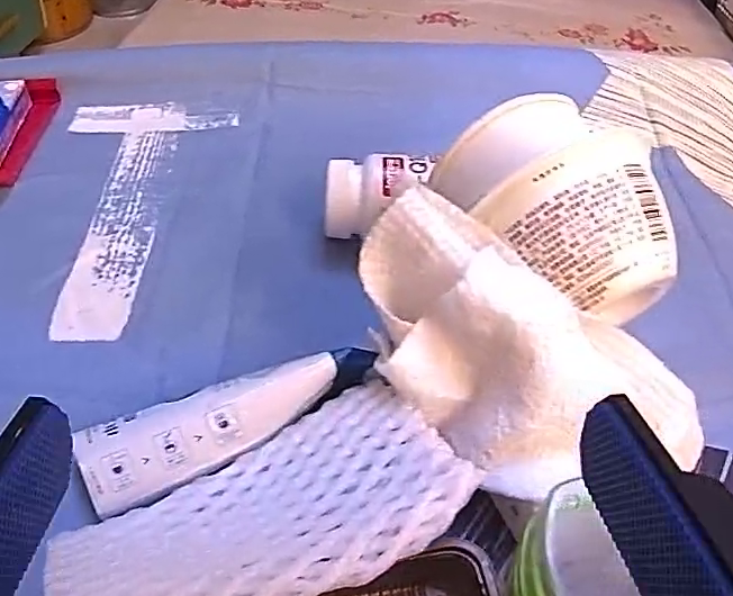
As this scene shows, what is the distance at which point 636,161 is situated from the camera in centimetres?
24.0

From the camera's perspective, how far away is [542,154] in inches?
9.37

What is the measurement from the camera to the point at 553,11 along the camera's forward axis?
188.3cm

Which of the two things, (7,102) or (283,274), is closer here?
(283,274)

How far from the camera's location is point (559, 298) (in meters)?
0.230

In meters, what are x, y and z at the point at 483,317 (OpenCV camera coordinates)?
(0.040, 0.007, 0.232)

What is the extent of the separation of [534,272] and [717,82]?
1.172 feet

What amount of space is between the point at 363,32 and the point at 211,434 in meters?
1.656

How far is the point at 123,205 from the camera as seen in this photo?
1.239ft

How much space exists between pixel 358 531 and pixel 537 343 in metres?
0.085

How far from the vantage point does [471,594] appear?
0.227 metres

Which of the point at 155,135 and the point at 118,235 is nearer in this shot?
the point at 118,235

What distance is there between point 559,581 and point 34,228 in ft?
1.070

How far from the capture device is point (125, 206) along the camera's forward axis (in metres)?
0.378

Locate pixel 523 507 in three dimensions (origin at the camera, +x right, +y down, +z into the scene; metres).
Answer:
(0.058, 0.077, 0.242)

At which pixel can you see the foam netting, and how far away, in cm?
[258, 521], 22.1 cm

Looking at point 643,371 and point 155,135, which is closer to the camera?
point 643,371

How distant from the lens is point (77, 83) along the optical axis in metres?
0.451
